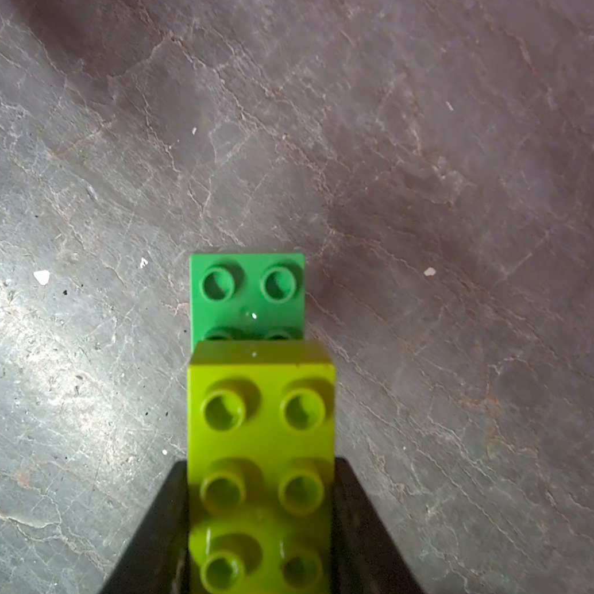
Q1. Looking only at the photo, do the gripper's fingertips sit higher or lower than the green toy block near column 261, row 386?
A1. lower

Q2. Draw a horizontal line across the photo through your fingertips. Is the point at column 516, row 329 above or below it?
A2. above

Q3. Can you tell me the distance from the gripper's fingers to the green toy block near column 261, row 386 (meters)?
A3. 0.031 meters

